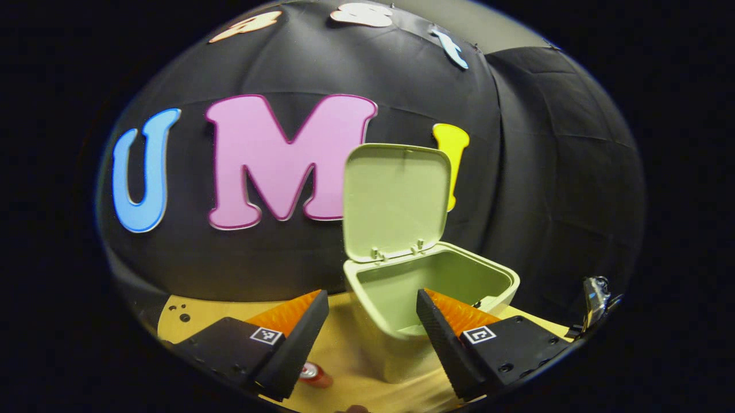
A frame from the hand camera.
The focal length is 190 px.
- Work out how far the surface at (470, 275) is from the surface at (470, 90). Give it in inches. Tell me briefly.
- 26.3 inches or so.
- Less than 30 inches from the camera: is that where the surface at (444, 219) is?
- Yep
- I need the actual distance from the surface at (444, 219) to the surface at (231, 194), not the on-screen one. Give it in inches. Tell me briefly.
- That's roughly 16.0 inches.
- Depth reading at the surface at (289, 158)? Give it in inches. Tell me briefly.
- 12.3 inches from the camera.
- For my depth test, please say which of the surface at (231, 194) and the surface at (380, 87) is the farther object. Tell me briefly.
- Probably the surface at (380, 87).
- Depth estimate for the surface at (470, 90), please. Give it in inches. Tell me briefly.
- 17.1 inches, roughly.
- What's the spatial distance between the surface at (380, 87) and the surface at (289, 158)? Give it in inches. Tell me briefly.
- Somewhere around 10.9 inches.
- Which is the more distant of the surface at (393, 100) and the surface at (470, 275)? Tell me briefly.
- The surface at (393, 100), it's more distant.
